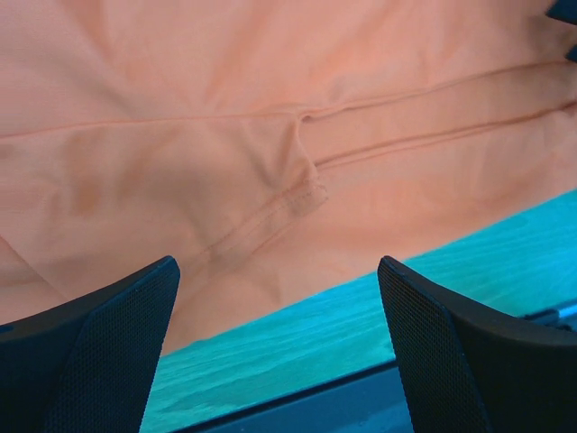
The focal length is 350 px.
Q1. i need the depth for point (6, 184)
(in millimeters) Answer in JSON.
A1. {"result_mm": 173}

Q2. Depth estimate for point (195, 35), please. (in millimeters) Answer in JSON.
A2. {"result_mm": 199}

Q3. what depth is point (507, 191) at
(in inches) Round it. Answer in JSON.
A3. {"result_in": 14}

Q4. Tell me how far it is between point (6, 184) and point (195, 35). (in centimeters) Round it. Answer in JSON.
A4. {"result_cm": 13}

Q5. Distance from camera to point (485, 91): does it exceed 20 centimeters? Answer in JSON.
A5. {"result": true}

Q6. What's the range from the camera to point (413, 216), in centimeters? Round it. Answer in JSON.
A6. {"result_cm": 30}

